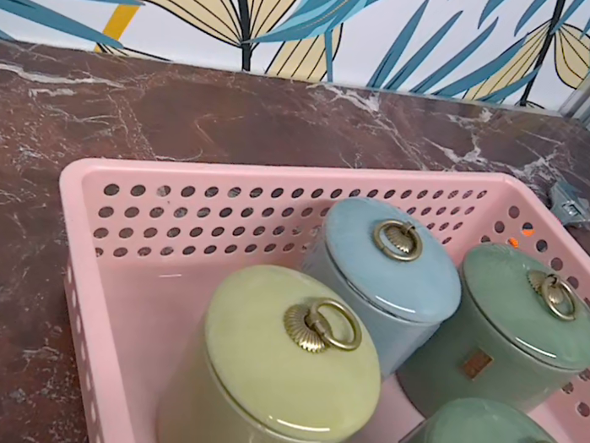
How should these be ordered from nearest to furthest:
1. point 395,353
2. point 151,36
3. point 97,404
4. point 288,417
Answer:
point 97,404 → point 288,417 → point 395,353 → point 151,36

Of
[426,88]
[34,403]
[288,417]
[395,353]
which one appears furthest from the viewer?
[426,88]

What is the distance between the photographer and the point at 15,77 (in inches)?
16.28

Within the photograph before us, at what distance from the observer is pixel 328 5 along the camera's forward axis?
1.985 ft

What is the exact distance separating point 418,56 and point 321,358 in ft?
1.787

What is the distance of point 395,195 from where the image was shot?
1.315 ft

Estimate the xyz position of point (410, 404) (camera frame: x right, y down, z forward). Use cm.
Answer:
(6.7, 10.5, 37.9)

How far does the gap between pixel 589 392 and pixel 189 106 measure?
13.73 inches

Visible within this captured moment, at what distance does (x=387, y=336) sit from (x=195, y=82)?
1.009 feet

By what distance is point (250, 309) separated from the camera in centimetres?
24.6

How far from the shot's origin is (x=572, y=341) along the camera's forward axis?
33.6 centimetres

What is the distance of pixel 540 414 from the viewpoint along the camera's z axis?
0.426m

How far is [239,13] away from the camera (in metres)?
0.562

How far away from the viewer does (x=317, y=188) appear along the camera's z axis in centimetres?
36.2

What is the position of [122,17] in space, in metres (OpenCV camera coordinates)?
(-0.164, -0.181, 0.508)

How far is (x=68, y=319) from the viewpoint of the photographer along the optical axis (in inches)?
11.95

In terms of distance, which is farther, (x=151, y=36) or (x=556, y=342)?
(x=151, y=36)

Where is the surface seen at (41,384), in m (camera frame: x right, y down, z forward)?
(-0.130, 0.078, 0.275)

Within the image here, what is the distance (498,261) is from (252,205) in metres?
0.144

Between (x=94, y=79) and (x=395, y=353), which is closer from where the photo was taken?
(x=395, y=353)

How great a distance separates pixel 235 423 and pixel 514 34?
0.668 meters

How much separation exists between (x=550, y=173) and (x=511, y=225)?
0.281 meters

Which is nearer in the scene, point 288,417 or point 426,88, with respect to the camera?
point 288,417
